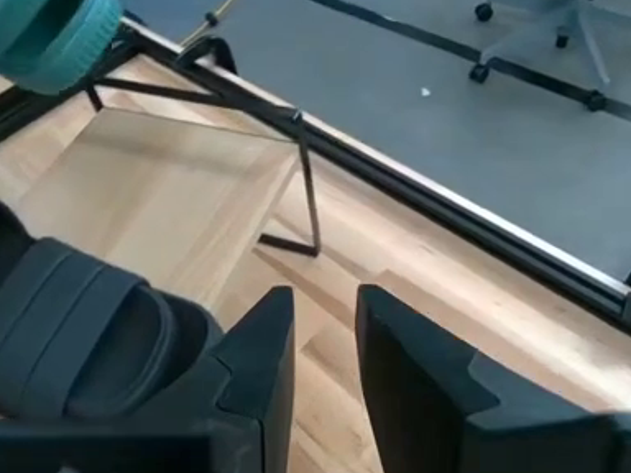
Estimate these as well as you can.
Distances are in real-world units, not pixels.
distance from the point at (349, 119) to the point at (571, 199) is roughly 2.6 ft
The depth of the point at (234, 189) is 1.3 ft.
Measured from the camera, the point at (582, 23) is 6.3 ft away.
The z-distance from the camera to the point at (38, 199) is 1.3 ft.
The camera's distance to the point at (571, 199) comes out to 5.4 ft.
